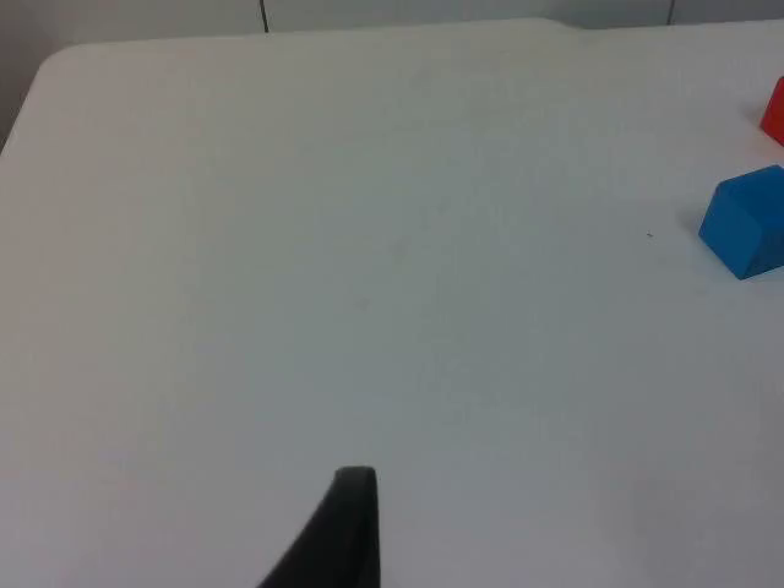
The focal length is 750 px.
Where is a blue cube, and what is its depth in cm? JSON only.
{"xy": [750, 221], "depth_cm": 48.8}
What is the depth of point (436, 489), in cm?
42.3
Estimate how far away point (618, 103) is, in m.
0.657
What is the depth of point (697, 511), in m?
0.411
